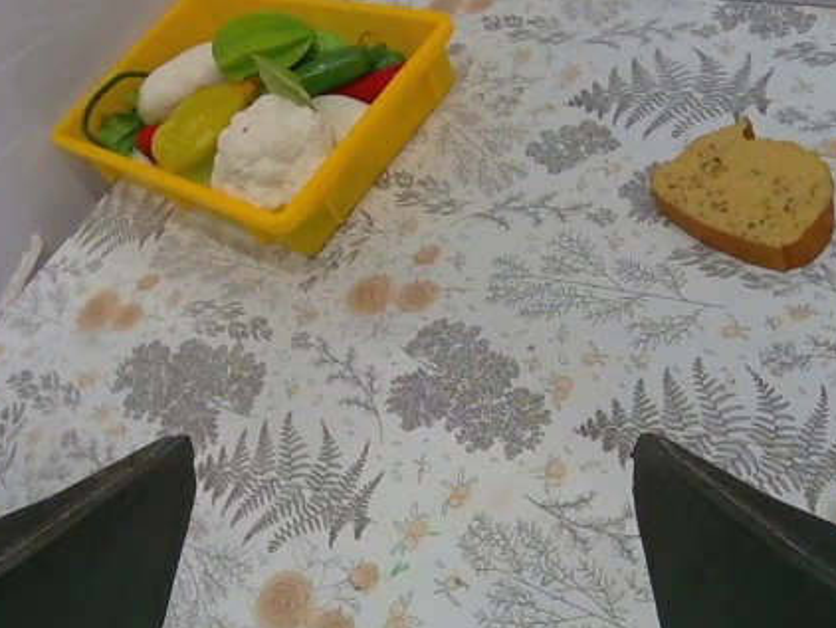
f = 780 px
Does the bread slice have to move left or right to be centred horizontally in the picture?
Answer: left
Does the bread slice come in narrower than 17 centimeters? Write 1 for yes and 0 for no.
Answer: 1
